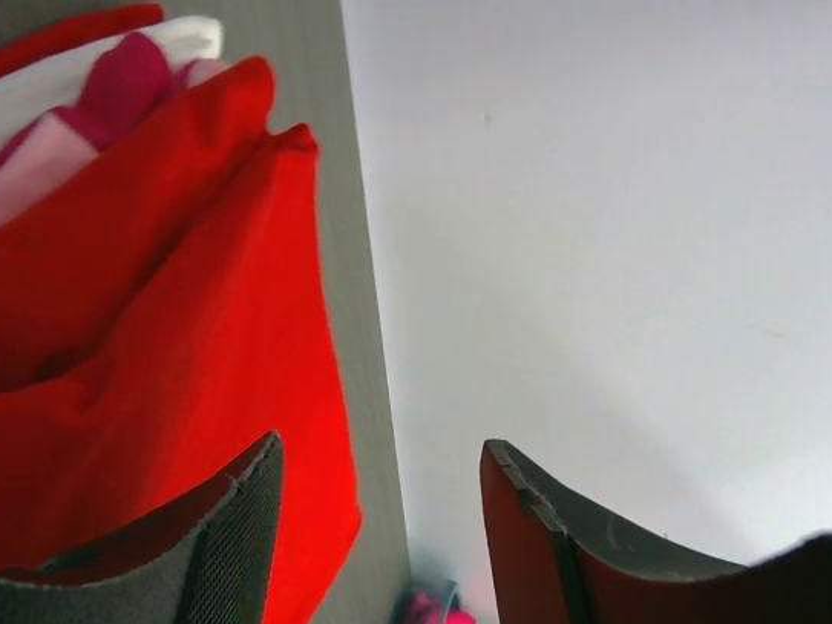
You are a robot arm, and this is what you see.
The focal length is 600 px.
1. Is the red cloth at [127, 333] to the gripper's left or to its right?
left
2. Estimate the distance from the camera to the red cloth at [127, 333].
about 5.7 inches
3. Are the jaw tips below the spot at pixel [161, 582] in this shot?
no
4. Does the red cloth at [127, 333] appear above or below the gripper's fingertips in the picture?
above
